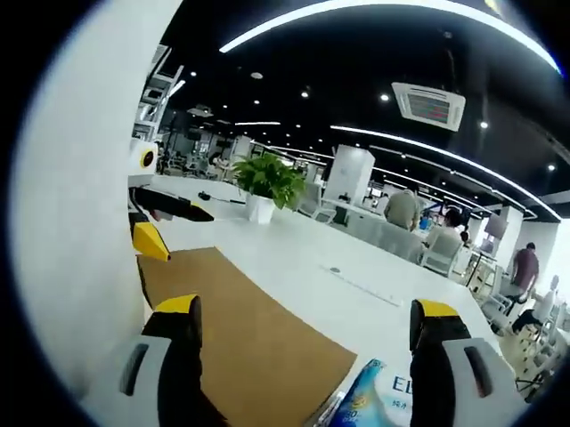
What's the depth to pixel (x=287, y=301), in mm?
Approximately 384 mm.
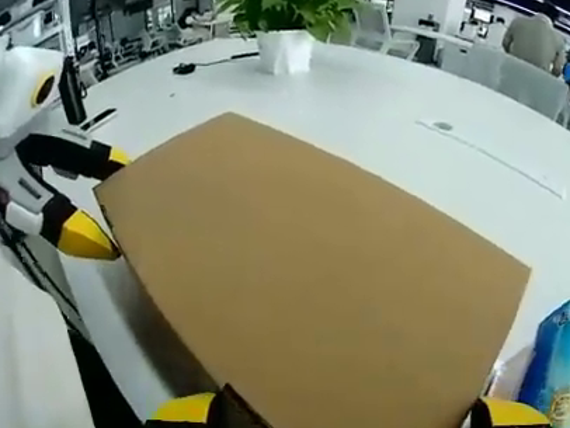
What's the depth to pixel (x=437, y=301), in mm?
Approximately 113 mm.
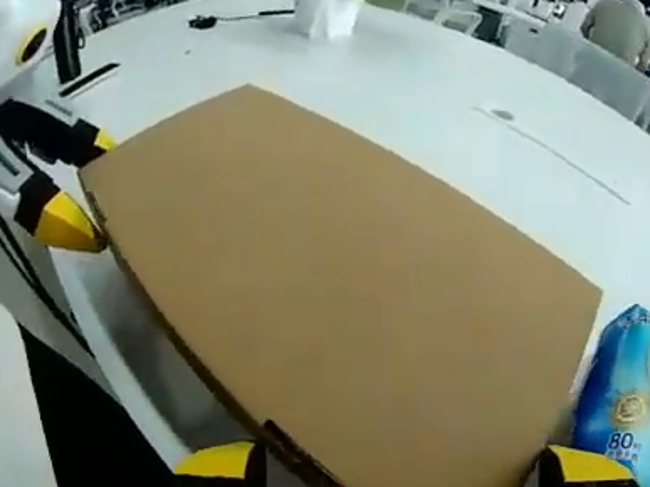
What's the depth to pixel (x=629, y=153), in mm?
Approximately 516 mm.
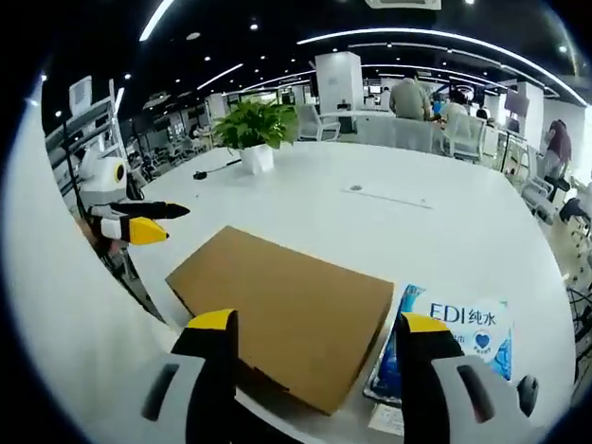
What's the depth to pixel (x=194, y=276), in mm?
Approximately 262 mm.
